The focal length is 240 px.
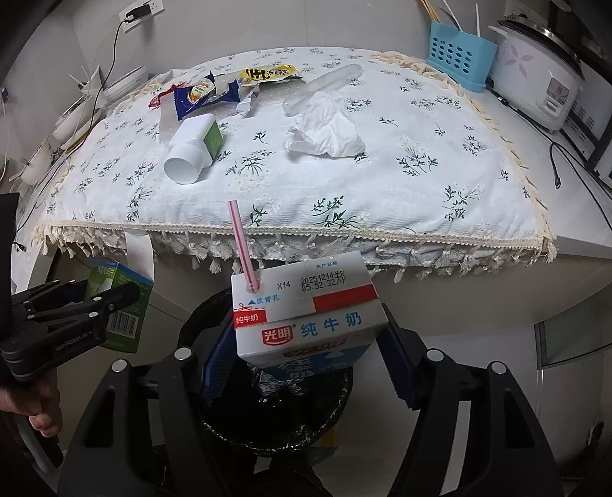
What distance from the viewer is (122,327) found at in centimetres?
14.2

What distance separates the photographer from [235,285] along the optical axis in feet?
0.34

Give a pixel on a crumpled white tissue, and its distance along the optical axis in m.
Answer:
(325, 130), 0.188 m

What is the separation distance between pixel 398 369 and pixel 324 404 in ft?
1.02

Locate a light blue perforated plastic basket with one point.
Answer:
(459,57)

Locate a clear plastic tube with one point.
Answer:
(325, 85)

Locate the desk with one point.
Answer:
(574, 237)

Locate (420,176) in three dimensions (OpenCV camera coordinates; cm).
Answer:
(9.7, -6.5, 18.8)

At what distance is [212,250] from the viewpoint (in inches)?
9.02

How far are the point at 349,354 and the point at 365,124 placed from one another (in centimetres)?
22.7

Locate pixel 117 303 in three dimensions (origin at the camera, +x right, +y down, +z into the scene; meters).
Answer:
(-0.148, 0.041, 0.131)

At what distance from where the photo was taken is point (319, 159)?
20.2cm

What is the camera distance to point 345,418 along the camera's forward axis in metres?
0.73

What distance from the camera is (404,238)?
0.18m

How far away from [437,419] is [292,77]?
384mm

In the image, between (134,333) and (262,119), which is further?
(262,119)

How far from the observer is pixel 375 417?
0.72 meters

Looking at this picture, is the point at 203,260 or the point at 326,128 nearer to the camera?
the point at 326,128

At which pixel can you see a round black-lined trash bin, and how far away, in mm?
(275, 405), 393 mm

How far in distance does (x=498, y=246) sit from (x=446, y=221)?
0.228ft

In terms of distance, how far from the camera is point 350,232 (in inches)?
7.15

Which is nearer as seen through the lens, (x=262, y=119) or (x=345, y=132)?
(x=345, y=132)

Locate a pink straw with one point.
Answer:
[241, 245]
